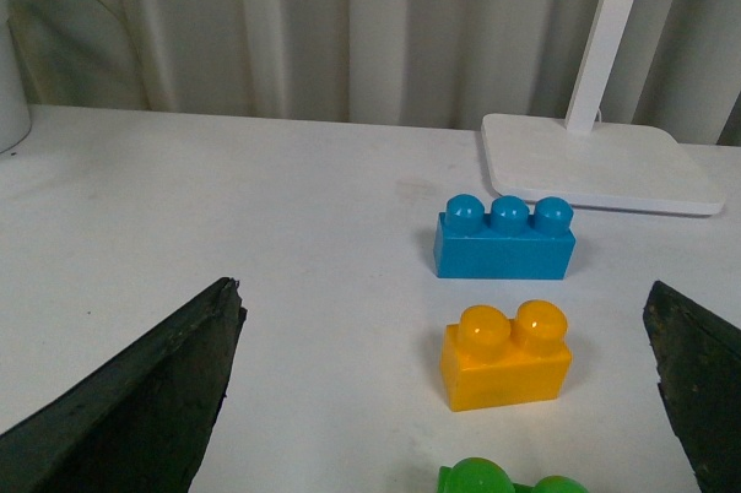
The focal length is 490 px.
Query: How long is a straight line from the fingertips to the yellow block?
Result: 17.4 centimetres.
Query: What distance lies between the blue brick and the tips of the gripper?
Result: 25.7 centimetres.
